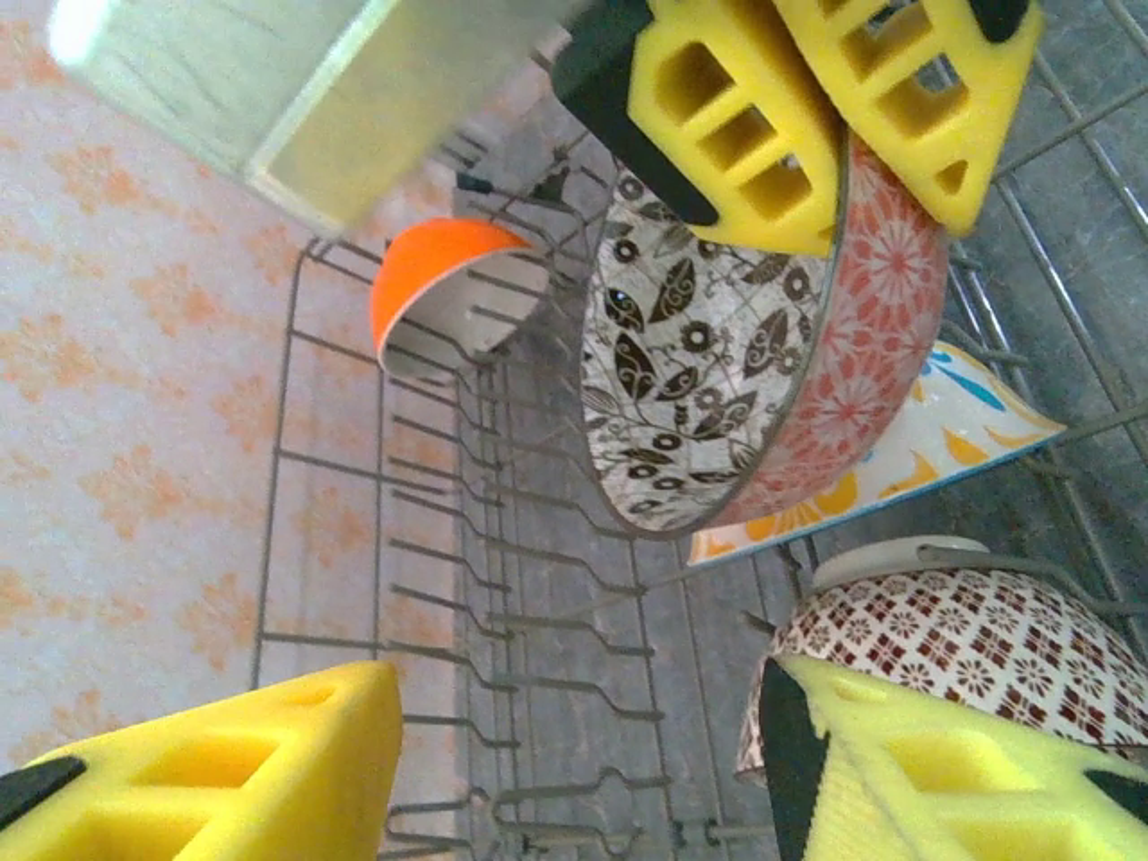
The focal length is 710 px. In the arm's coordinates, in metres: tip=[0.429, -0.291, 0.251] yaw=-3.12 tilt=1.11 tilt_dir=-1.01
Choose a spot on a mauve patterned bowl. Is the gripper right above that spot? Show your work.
Mauve patterned bowl: at (978, 637)
Spot straight below the gripper: (1083, 724)
Offset right in the image ~ 0.012 m, after correcting for the viewing angle (in raw pixels, the point is left of the landing spot)
Offset up in the image ~ 0.016 m
Image right, in the arm's axes = (cos(yaw), sin(yaw)) = (cos(-3.12), sin(-3.12)) = (-1.000, -0.022)
Image up, in the arm's axes = (-sin(yaw), cos(yaw)) = (0.022, -1.000)
Move = offset right * image right + offset up * image up = 0.012 * (-1.000, -0.022) + 0.016 * (0.022, -1.000) = (-0.012, -0.016) m
Target = tip + move = (0.429, -0.291) + (-0.012, -0.016) = (0.417, -0.307) m
Distance to move = sqrt((-0.012)**2 + (-0.016)**2) = 0.02000 m
Lined up (within 0.02 m)? 0.02000 >= 0.02, so no
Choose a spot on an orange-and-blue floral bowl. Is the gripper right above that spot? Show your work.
Orange-and-blue floral bowl: at (951, 447)
Spot straight below the gripper: (1083, 724)
Offset right in the image ~ 0.017 m, after correcting for the viewing angle (in raw pixels, the point is left of the landing spot)
Offset up in the image ~ 0.063 m
Image right, in the arm's axes = (cos(yaw), sin(yaw)) = (cos(-3.12), sin(-3.12)) = (-1.000, -0.022)
Image up, in the arm's axes = (-sin(yaw), cos(yaw)) = (0.022, -1.000)
Move = offset right * image right + offset up * image up = 0.017 * (-1.000, -0.022) + 0.063 * (0.022, -1.000) = (-0.016, -0.063) m
Target = tip + move = (0.429, -0.291) + (-0.016, -0.063) = (0.413, -0.354) m
Distance to move = sqrt((-0.016)**2 + (-0.063)**2) = 0.065 m
Lined up (within 0.02 m)? 0.065 >= 0.02, so no
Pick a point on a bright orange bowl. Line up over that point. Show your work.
Bright orange bowl: at (438, 271)
Spot straight below the gripper: (1083, 724)
Offset right in the image ~ -0.193 m
Offset up in the image ~ 0.221 m
Image right, in the arm's axes = (cos(yaw), sin(yaw)) = (cos(-3.12), sin(-3.12)) = (-1.000, -0.022)
Image up, in the arm's axes = (-sin(yaw), cos(yaw)) = (0.022, -1.000)
Move = offset right * image right + offset up * image up = -0.193 * (-1.000, -0.022) + 0.221 * (0.022, -1.000) = (0.198, -0.217) m
Target = tip + move = (0.429, -0.291) + (0.198, -0.217) = (0.627, -0.508) m
Distance to move = sqrt(0.198**2 + (-0.217)**2) = 0.294 m
Lined up to begin with (within 0.02 m)? 0.294 >= 0.02, so no
